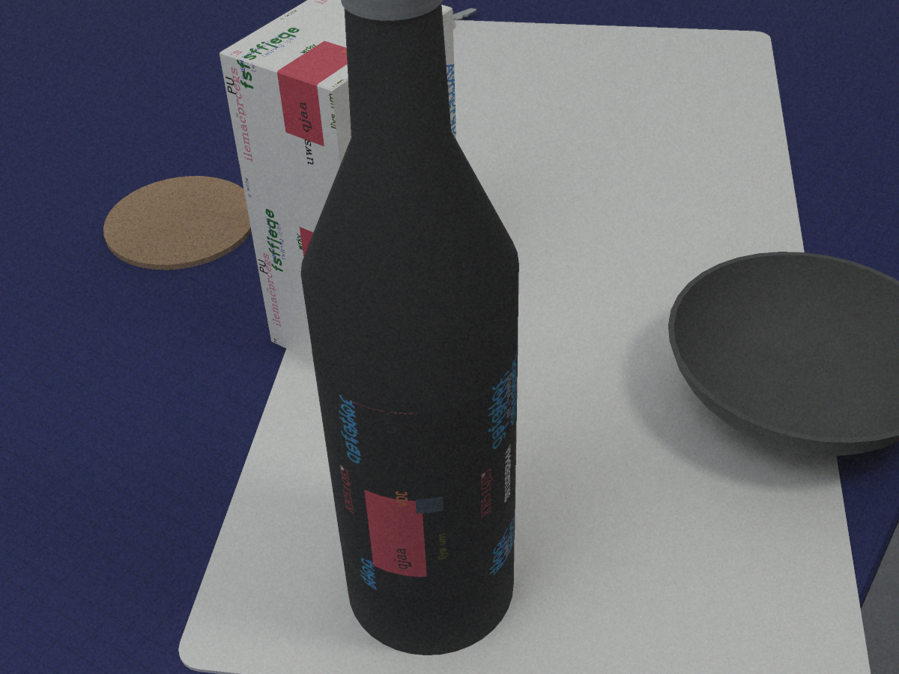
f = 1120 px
Prompt: Is the bowl at (794, 350) out past 100 cm from the camera? Reply YES or NO.
Response: NO

Prompt: I want to know how far the spot at pixel (352, 73) is from the camera. No need to be exact. Tell me briefly.
Response: 33 cm.

Prompt: Please determine how far apart the coaster at (178, 223) and the bowl at (794, 350) are. No need to be exact. Tell me briefly.
Response: I get 39 cm.

Prompt: So how far away from us is the coaster at (178, 223) in this picture? No need to be exact. Tell me briefly.
Response: 73 cm or so.

Prompt: Distance of the spot at pixel (754, 292) from the lens? No need to be exact. Tell me briefly.
Response: The spot at pixel (754, 292) sits about 63 cm away.

Prompt: which is nearer, the spot at pixel (505, 547) or the spot at pixel (505, 217)
Tell me briefly.
Response: The spot at pixel (505, 547) is the nearer one.

